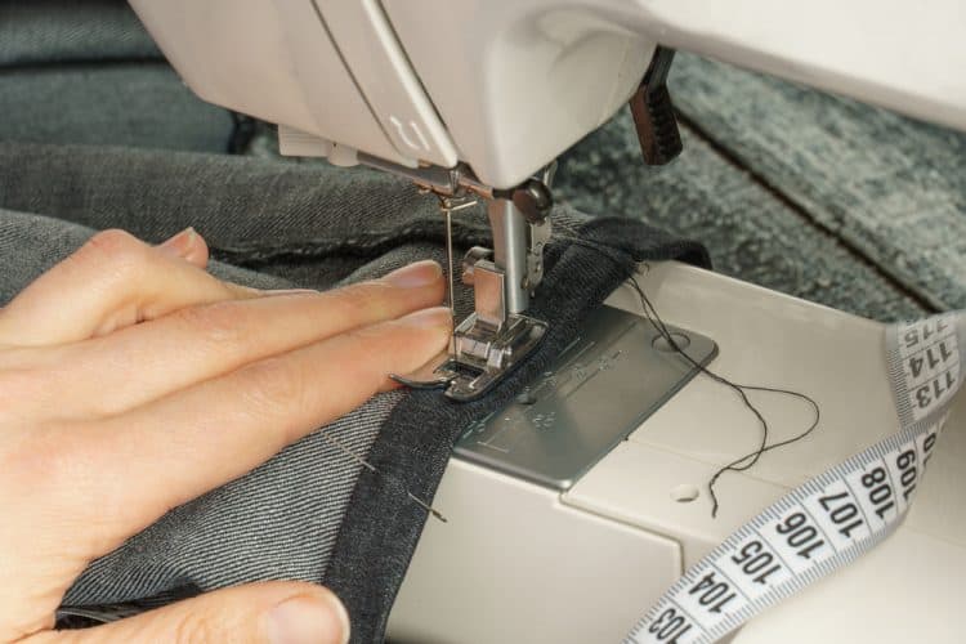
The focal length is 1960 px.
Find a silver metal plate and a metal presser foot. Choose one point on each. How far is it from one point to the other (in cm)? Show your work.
Silver metal plate: pixel (586, 399), depth ~ 45.1 cm
Metal presser foot: pixel (492, 290), depth ~ 46.1 cm
Offset in the image plane ~ 3.3 cm
Depth offset = 46.1 - 45.1 = 1.0 cm
Distance = sqrt(offset in the image plane**2 + depth offset**2) = sqrt(3.3**2 + 1.0**2) = 3.4 cm
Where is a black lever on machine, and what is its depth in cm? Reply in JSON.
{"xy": [656, 112], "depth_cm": 45.4}
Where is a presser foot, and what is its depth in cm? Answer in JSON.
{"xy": [478, 357], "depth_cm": 45.8}
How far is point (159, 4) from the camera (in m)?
0.454
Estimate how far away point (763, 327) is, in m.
0.471
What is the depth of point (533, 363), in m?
0.458
